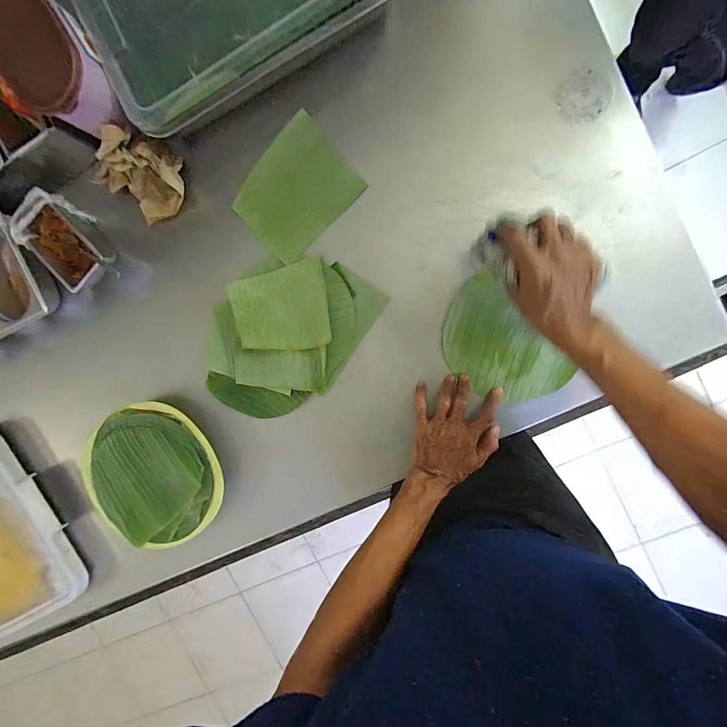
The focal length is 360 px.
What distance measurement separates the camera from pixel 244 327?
1.780 ft

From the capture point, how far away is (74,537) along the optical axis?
0.67 meters

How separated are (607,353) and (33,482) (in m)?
0.94

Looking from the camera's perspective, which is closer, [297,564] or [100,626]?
[297,564]

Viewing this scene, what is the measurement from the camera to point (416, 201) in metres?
0.51

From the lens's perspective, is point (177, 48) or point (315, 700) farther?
point (177, 48)

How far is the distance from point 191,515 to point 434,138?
2.249ft

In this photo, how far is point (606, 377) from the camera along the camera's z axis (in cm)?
35.8

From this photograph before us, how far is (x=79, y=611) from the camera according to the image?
2.307ft

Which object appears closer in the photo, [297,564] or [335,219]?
[335,219]

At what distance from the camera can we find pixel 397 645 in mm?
357

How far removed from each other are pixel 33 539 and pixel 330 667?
0.67 meters

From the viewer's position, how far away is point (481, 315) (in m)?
0.51

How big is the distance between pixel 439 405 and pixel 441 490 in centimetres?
11.8

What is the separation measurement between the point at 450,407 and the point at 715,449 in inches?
10.50

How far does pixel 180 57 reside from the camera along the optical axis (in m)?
0.49

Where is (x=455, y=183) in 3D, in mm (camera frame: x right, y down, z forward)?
(130, -254, 506)

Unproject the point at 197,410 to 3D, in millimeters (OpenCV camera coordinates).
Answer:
(-302, 85, 653)

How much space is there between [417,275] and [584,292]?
21.6cm

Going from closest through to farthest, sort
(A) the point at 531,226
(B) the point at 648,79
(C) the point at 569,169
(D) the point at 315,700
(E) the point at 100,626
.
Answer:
(D) the point at 315,700 < (A) the point at 531,226 < (C) the point at 569,169 < (B) the point at 648,79 < (E) the point at 100,626

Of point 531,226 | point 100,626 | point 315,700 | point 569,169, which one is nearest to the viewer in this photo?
point 315,700

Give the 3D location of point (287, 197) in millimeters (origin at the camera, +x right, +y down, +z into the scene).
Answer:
(-112, -243, 526)

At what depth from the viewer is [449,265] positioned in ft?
1.68
